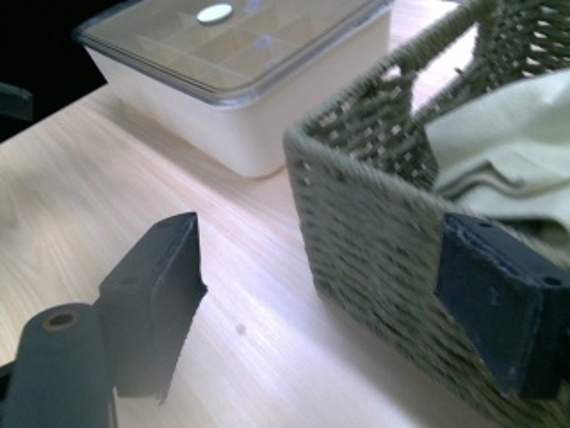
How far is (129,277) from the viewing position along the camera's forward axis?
72 mm

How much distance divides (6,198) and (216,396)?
0.309 metres

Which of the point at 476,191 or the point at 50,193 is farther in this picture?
the point at 50,193

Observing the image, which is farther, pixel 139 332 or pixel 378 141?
pixel 378 141

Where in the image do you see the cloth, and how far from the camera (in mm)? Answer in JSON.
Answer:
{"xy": [551, 134], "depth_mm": 190}

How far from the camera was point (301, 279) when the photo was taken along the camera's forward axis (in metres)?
0.250

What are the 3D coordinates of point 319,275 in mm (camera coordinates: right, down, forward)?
(20, 36, 226)

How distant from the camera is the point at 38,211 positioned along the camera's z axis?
0.351 metres

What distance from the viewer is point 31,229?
0.337 meters

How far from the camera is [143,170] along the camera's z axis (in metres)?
0.360

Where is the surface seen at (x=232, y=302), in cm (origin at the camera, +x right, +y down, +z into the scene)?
(-3.4, 5.7, 24.9)

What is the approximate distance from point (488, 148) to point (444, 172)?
0.084ft

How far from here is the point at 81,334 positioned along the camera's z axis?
6.2 cm

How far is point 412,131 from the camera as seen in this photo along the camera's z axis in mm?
229

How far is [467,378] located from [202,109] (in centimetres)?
23.2

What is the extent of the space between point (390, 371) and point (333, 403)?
0.112 ft

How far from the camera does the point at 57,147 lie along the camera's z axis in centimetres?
42.1

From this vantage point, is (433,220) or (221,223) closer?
(433,220)
